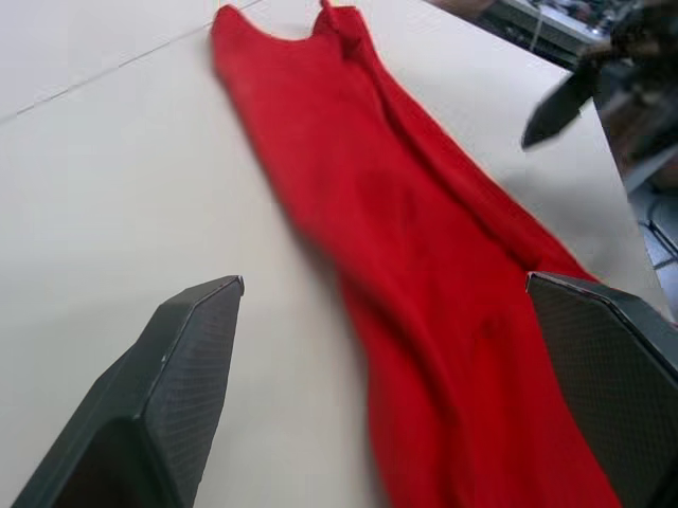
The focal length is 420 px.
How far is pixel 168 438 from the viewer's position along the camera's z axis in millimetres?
61

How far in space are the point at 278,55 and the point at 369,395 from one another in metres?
0.291

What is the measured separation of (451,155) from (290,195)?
14.6cm

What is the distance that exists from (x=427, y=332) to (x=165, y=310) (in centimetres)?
12.6

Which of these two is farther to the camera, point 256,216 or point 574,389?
point 256,216

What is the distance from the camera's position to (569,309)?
82 mm

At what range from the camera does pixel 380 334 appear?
0.174m

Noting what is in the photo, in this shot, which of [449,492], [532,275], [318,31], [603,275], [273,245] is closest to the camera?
[532,275]

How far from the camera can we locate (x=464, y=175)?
297 mm

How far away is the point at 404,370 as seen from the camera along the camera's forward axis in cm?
16.4

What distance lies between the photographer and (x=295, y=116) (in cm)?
28.7

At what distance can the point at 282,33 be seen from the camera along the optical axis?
15.20 inches

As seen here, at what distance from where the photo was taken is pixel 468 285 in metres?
0.223

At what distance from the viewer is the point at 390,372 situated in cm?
16.3

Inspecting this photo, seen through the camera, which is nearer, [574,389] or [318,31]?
[574,389]

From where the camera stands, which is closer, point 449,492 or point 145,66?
point 449,492

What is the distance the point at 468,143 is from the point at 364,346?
0.799 feet

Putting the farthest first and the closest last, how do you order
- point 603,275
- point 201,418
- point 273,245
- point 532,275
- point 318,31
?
point 318,31
point 603,275
point 273,245
point 532,275
point 201,418

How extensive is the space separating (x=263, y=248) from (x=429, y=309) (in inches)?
3.25

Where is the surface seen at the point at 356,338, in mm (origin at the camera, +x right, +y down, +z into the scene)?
(7, 35, 176)

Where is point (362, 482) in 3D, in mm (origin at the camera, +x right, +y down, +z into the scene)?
(8, 76, 138)

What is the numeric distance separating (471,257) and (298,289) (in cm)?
11.3

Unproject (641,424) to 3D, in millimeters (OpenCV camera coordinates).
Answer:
(45, 26, 62)
